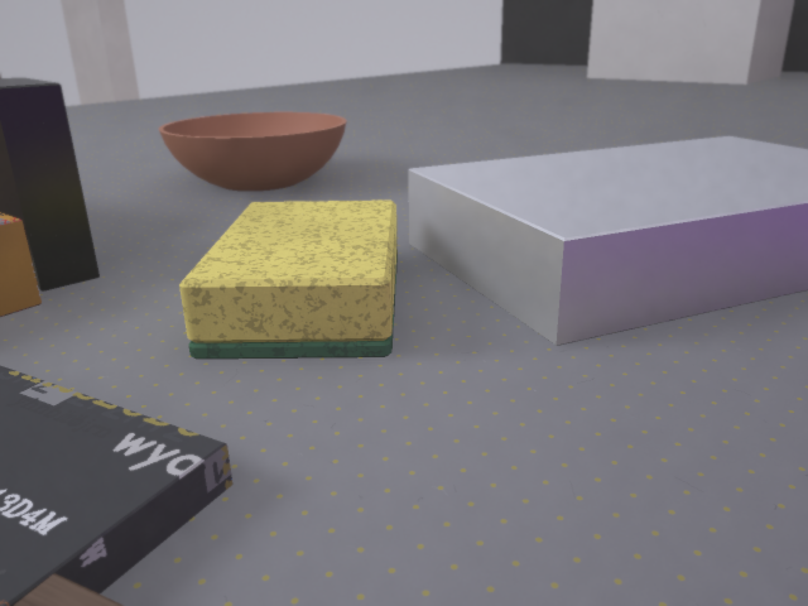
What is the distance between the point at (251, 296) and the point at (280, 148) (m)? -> 0.236
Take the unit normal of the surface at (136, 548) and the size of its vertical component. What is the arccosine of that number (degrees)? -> 90
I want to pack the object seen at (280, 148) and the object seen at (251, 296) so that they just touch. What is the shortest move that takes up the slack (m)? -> 0.118
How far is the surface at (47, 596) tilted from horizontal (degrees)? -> 0
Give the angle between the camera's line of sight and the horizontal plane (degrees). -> 23
